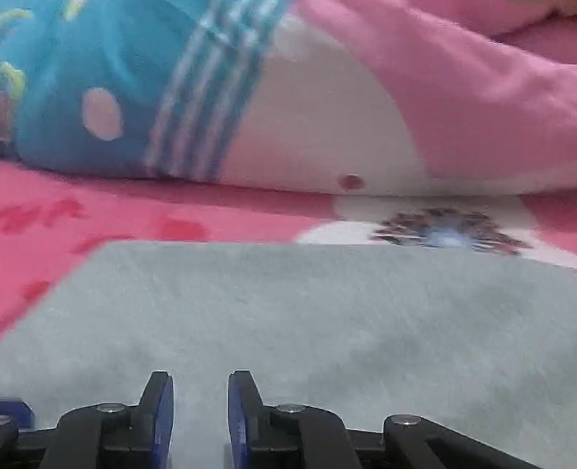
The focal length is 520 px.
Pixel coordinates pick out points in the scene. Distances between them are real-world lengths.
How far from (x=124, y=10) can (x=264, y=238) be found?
0.943ft

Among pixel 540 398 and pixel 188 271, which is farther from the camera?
pixel 188 271

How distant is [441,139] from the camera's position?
442mm

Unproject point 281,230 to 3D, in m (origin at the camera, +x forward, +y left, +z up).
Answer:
(0.459, 0.006, 0.003)

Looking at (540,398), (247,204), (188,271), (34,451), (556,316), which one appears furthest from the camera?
(247,204)

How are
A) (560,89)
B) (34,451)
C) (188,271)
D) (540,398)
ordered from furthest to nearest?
(560,89) > (188,271) > (540,398) > (34,451)

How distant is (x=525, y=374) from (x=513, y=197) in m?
0.325

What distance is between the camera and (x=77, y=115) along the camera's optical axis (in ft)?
1.772

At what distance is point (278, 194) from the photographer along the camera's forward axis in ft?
1.748

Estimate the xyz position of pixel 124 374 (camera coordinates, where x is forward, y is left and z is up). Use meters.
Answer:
(0.234, 0.076, -0.066)

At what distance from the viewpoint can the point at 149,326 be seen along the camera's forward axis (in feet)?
0.895

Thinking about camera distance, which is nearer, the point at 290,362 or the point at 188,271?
the point at 290,362

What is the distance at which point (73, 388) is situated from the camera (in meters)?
0.221

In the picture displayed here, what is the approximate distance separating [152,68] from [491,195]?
1.142 ft

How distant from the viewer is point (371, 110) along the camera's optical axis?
439 mm

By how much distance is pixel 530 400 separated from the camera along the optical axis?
0.211 meters

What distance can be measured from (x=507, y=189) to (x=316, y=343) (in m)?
0.306

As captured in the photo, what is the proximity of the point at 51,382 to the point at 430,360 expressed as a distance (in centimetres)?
18.0

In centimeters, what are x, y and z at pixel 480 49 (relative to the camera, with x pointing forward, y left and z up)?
(40.7, -16.6, 15.5)

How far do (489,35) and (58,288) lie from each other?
576 millimetres

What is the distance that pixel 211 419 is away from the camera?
0.205m

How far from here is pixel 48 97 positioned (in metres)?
0.568
